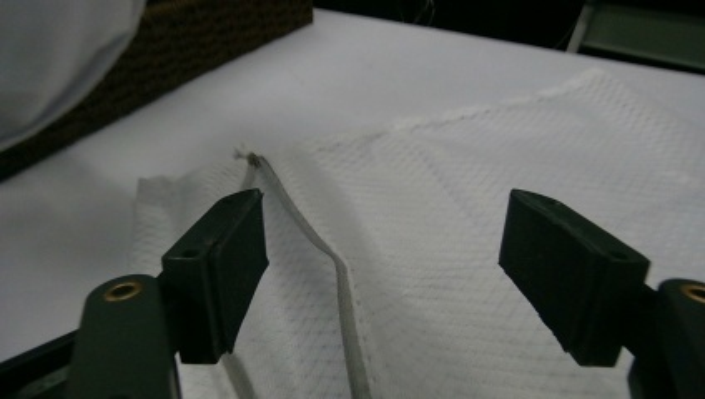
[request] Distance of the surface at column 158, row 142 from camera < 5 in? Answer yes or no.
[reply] no
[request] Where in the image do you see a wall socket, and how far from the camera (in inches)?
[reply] This photo doesn't show any wall socket.
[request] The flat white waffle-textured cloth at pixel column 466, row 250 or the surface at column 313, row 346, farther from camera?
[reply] the flat white waffle-textured cloth at pixel column 466, row 250
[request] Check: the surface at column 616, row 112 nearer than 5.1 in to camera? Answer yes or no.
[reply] no
